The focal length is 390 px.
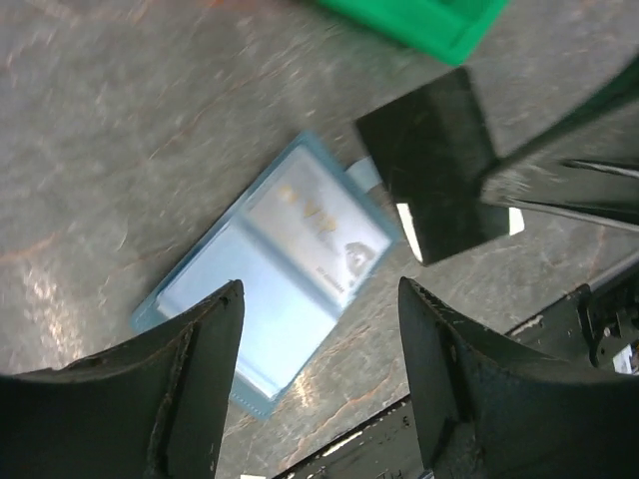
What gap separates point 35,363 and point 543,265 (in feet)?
1.296

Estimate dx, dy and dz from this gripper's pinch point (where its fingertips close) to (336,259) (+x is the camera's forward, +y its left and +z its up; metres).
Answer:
(0.113, -0.010, 0.007)

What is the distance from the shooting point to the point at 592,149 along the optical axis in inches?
6.34

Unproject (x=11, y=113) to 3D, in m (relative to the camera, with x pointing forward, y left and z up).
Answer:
(0.194, 0.157, 0.064)

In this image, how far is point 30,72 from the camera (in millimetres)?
198

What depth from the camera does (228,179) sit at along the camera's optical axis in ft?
0.789

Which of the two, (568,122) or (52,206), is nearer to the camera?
(568,122)

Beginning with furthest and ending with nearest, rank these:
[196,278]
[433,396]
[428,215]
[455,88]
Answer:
1. [196,278]
2. [428,215]
3. [455,88]
4. [433,396]

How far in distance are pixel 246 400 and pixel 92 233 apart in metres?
0.131

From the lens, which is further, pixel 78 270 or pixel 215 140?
pixel 215 140

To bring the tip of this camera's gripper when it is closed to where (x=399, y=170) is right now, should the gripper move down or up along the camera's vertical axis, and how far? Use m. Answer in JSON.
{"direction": "up", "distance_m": 0.053}

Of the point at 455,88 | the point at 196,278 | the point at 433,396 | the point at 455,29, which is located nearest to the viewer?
the point at 433,396

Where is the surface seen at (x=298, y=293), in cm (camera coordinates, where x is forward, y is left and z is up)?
(24.8, 1.7, -3.4)

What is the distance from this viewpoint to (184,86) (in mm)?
230

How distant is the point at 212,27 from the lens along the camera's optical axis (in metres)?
0.238

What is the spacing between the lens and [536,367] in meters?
0.068

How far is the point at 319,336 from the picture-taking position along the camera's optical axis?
0.253 metres

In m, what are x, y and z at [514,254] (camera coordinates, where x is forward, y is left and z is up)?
(0.350, -0.170, -0.013)

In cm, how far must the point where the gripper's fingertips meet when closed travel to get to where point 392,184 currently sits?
6.8

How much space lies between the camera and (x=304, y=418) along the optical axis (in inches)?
10.18

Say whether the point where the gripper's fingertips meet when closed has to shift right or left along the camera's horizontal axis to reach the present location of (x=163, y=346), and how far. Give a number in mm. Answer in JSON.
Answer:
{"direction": "left", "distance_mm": 33}

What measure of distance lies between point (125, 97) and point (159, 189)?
0.176 feet

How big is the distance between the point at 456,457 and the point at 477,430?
1.7 cm

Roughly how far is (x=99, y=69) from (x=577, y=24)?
0.448 metres

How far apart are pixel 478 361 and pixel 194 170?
201 mm

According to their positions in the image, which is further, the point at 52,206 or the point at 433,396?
the point at 52,206

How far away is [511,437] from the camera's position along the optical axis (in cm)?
6.1
